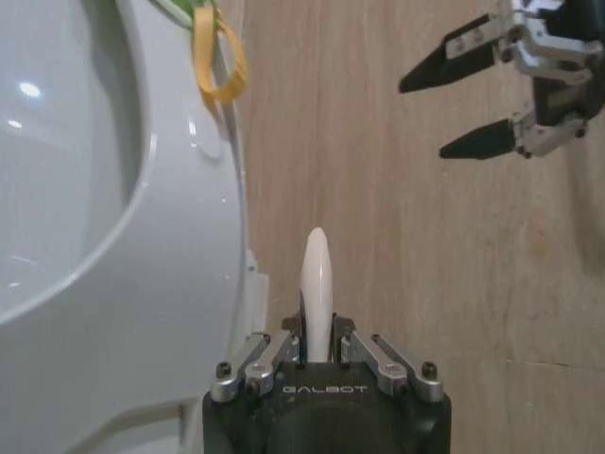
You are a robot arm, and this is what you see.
> Depth reading at the white handle at [316, 275]?
0.185 m
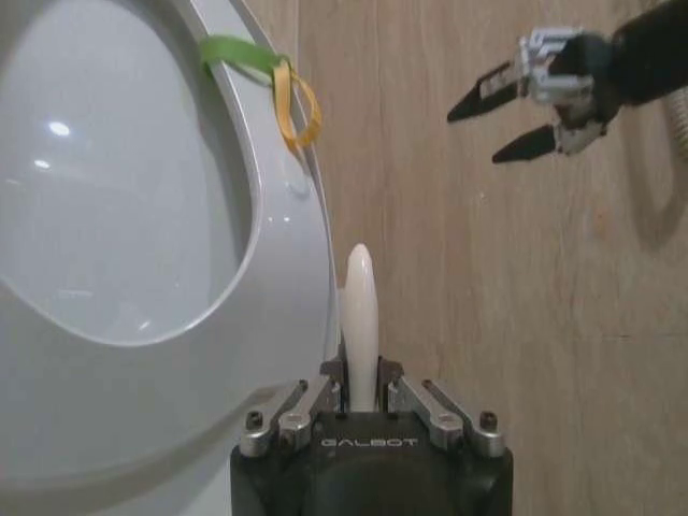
> Depth reading at the lid at [128, 215]?
0.305 m
